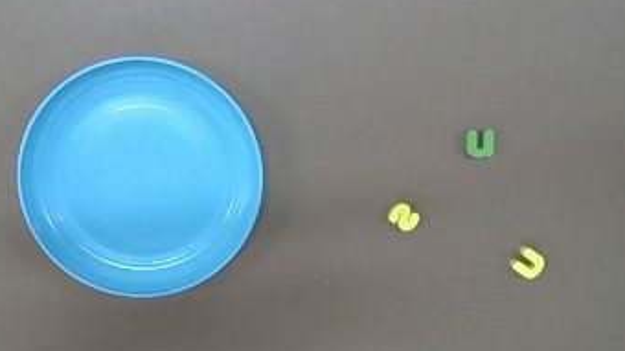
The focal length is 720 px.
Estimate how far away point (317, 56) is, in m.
0.590
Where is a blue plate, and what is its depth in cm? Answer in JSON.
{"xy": [140, 171], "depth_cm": 59.5}
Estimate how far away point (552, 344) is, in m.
0.635
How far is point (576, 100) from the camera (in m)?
0.600
